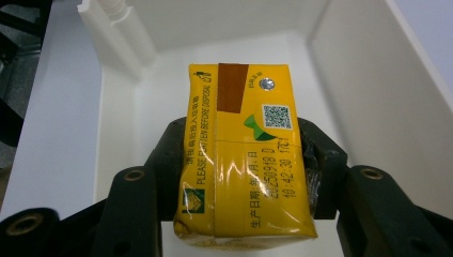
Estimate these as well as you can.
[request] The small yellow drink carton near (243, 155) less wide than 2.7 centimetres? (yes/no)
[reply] No
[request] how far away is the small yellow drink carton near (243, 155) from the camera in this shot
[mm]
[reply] About 78 millimetres
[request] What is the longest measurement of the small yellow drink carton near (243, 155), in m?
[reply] About 0.064 metres
